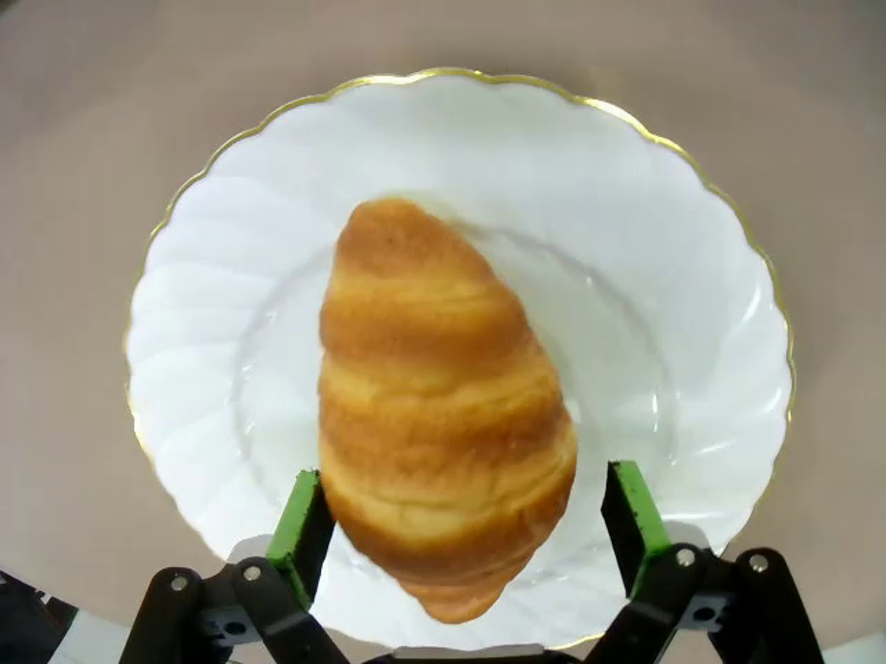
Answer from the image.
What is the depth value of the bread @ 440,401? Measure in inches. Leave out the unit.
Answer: 4.2
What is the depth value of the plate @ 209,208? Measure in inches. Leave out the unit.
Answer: 4.8
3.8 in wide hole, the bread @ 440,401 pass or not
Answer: yep
